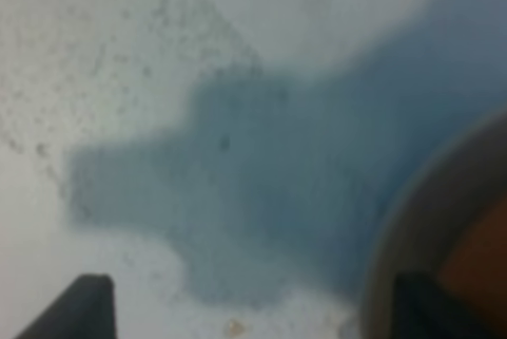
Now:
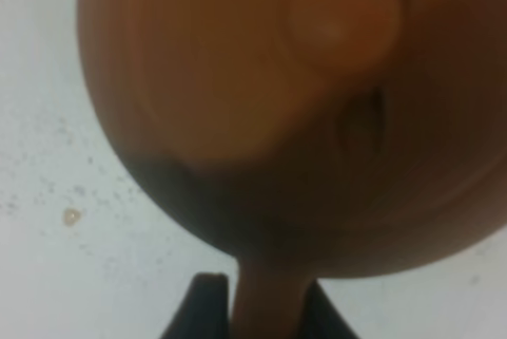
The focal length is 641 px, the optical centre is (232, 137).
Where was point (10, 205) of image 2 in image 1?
[173, 298]
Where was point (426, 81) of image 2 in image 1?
out of view
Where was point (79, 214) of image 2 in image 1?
[244, 329]
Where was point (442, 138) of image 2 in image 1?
out of view
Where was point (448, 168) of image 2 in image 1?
out of view
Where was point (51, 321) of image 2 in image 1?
out of view
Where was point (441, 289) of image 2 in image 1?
out of view
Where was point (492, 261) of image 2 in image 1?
out of view
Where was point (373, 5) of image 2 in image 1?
out of view
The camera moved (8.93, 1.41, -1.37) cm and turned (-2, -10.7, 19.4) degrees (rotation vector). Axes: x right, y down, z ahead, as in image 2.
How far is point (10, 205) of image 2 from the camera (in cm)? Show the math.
Match in image 1: (173, 298)
Lens distortion: small
Corrected for the turn = (173, 298) rotated by (2, 10.7, -19.4) degrees = (344, 266)
Shift in x = 344 − 10 = 334 px
Pixels from centre = 344 − 232 = 112 px
Depth = (focal length × move right − pixels from centre × move ahead) ÷ shift = (641 × 8.93 − 112 × (-1.37)) ÷ 334 = (5724.13 − (-153.44)) ÷ 334 = 5877.57 ÷ 334 = 17.6 cm
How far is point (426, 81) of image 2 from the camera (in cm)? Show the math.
Match in image 1: out of view, so can't triangulate
Depth ≈ 15.3 cm
